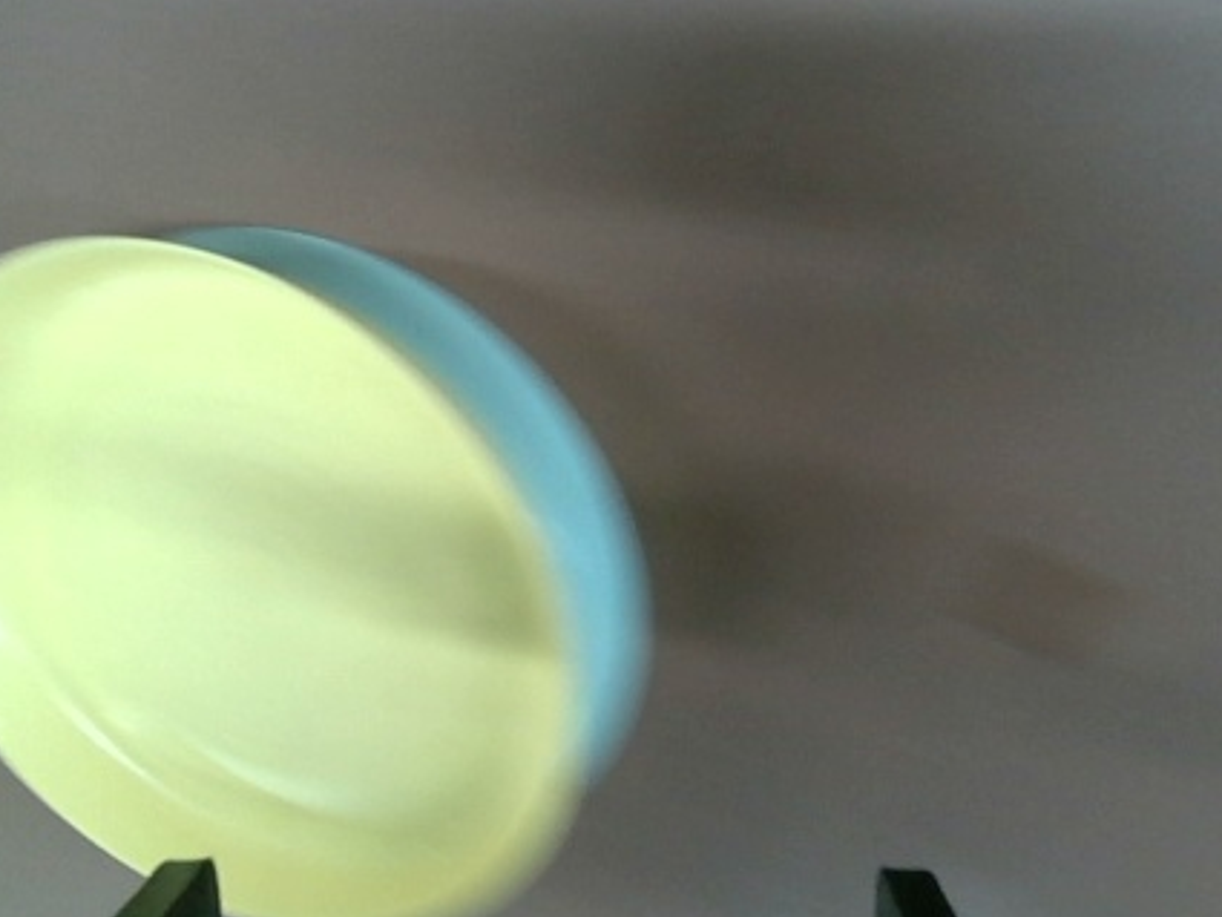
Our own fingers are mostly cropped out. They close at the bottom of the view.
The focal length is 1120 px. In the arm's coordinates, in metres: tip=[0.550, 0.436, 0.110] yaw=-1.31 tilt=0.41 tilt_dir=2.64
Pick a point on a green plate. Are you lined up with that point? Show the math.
Green plate: at (590, 521)
Spot straight below the gripper: (715, 557)
Offset right in the image ≈ -0.026 m
Offset up in the image ≈ 0.013 m
Image right, in the arm's axes = (cos(yaw), sin(yaw)) = (cos(-1.31), sin(-1.31)) = (0.258, -0.966)
Image up, in the arm's axes = (-sin(yaw), cos(yaw)) = (0.966, 0.258)
Move = offset right * image right + offset up * image up = -0.026 * (0.258, -0.966) + 0.013 * (0.966, 0.258) = (0.006, 0.028) m
Target = tip + move = (0.550, 0.436) + (0.006, 0.028) = (0.556, 0.464) m
Distance to move = sqrt(0.006^2 + 0.028^2) = 0.029 m
Lined up (within 0.02 m)? 0.029 >= 0.02, so no
